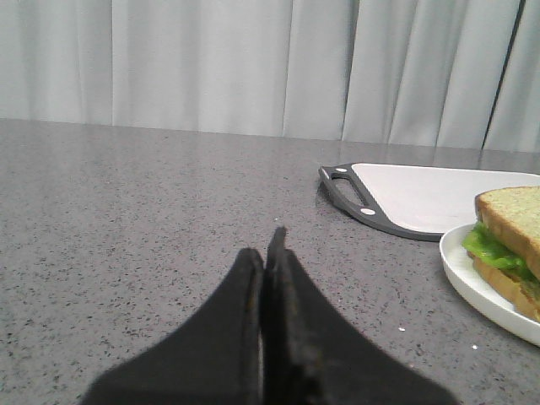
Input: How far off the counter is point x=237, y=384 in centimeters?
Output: 12.6 centimetres
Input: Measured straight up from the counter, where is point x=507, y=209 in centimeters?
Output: 5.7 centimetres
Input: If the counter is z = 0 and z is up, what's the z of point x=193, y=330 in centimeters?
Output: 12.0 centimetres
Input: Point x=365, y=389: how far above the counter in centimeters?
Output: 12.7 centimetres
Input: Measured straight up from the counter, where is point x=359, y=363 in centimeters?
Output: 12.4 centimetres
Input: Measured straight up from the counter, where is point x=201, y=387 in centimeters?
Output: 12.6 centimetres
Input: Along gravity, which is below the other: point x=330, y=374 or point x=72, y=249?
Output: point x=72, y=249
